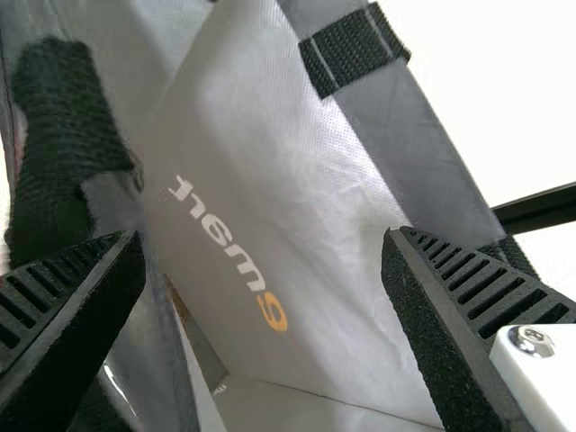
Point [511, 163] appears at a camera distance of 44.0 cm.
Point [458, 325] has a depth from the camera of 7.2 cm.
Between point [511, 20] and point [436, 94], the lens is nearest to point [511, 20].
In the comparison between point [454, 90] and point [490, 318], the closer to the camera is point [490, 318].
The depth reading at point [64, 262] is 9.1 cm.
